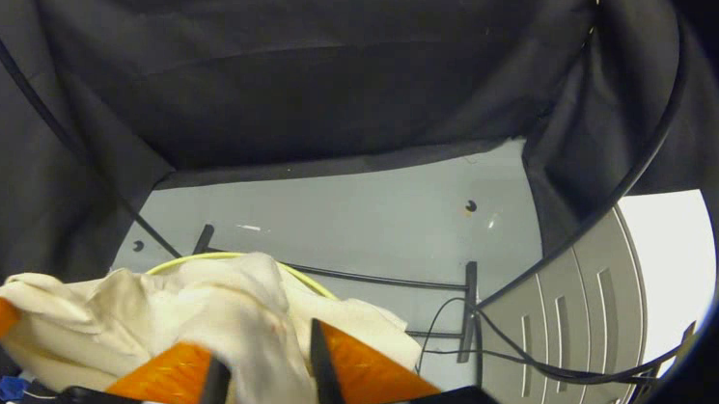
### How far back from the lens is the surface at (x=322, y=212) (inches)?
40.2 in

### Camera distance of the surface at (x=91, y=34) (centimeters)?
47.4 cm

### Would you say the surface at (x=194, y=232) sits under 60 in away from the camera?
yes

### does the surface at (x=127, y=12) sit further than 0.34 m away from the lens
yes

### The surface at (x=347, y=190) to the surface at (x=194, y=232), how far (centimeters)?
57.1 cm

